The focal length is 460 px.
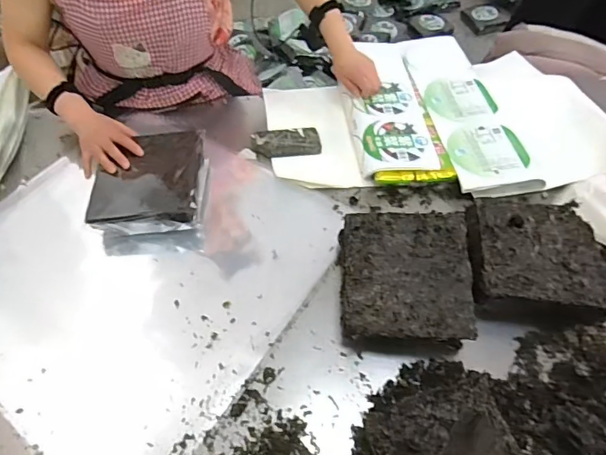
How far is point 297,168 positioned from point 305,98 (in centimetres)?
22.5

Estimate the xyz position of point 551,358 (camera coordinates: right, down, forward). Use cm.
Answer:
(37.5, 19.8, 69.0)

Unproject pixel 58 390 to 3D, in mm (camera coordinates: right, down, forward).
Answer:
(-355, 237, 665)

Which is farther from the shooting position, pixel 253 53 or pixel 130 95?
pixel 253 53

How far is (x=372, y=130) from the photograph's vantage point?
0.927 m

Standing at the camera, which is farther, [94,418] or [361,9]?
[361,9]

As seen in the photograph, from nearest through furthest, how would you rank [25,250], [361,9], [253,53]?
[25,250] → [253,53] → [361,9]

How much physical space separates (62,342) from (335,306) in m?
0.434

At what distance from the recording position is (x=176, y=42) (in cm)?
91.5

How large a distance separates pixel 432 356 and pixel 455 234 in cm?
19.0

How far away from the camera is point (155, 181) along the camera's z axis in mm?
832

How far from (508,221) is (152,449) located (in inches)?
25.17

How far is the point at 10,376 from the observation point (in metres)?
0.678

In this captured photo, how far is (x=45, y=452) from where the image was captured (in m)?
0.616

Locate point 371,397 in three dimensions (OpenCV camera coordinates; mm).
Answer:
(97, 243, 654)

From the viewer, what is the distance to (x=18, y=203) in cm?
88.8

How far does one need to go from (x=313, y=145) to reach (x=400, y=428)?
1.855ft

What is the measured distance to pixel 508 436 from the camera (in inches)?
23.54

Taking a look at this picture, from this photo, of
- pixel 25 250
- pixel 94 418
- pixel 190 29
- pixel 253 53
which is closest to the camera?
pixel 94 418

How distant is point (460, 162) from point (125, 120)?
73.0 centimetres

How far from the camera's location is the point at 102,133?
86.1 centimetres

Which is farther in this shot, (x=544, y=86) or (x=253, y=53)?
(x=253, y=53)

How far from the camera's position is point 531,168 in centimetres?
89.1
